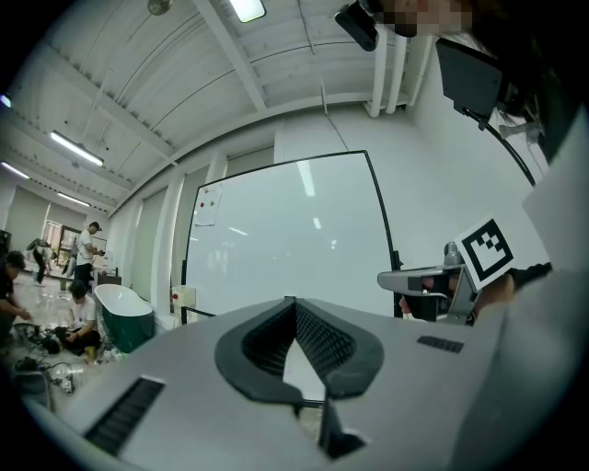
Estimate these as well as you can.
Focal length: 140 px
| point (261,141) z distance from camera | 155.2 centimetres |
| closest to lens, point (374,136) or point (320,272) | point (320,272) |
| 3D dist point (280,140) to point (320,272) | 138.6 centimetres |
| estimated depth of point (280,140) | 130.8 centimetres |
